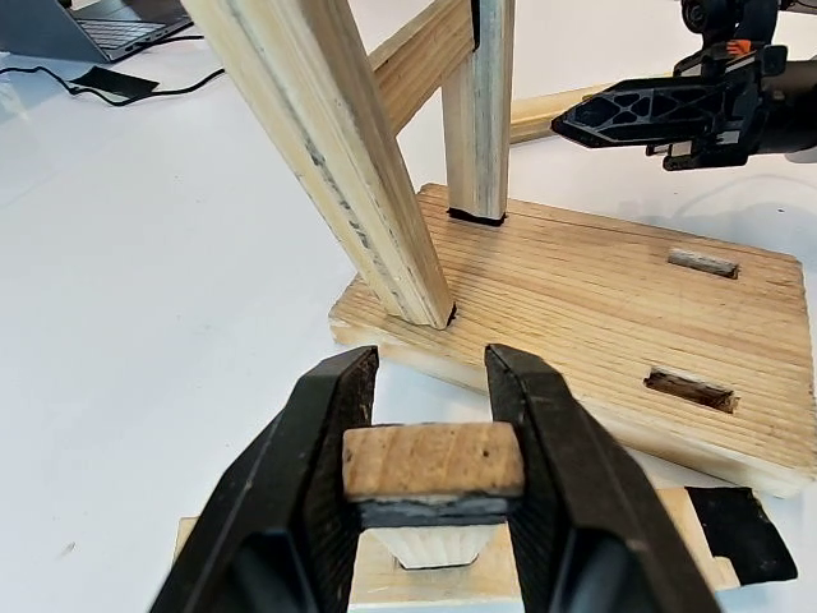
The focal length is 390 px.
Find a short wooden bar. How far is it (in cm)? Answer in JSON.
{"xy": [433, 460], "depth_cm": 6.6}
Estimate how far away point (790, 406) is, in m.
0.158
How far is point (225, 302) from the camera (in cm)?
24.5
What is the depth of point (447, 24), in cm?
14.7
